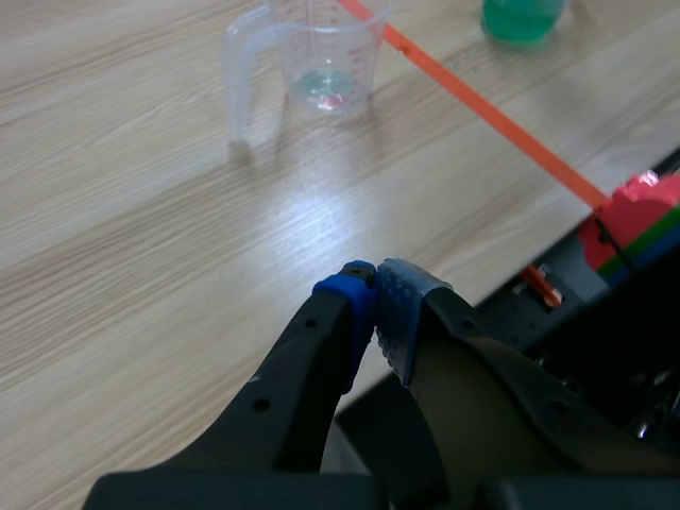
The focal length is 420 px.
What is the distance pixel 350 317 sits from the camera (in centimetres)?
10.9

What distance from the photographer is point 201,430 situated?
234 millimetres

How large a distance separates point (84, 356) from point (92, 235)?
88 millimetres

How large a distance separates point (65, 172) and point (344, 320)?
1.024 feet

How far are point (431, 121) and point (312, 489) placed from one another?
353mm

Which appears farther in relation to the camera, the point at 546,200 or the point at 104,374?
the point at 546,200

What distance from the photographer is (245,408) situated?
2.65 inches

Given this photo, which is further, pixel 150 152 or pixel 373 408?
pixel 373 408

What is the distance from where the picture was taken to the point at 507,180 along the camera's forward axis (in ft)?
1.075

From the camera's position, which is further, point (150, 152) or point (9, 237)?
point (150, 152)

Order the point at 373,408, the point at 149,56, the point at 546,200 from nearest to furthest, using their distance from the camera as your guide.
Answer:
the point at 546,200 → the point at 149,56 → the point at 373,408

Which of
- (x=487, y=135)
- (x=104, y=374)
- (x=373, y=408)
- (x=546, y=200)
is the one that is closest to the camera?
(x=104, y=374)

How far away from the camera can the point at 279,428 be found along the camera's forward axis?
0.207 feet

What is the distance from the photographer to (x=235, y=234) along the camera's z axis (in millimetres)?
295

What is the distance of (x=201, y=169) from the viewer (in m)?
0.322

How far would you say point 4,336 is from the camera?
25.5 cm

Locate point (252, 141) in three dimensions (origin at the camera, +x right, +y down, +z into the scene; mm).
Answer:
(-73, -99, 337)

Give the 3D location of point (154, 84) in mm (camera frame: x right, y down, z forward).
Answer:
(-167, -159, 367)

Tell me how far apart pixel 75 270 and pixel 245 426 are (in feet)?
0.888

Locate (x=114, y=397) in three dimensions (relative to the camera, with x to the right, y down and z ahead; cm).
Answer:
(-13.3, 7.8, 24.0)

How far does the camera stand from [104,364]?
0.249m

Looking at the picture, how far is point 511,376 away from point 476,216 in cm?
25.5

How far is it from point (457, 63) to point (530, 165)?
0.132 meters
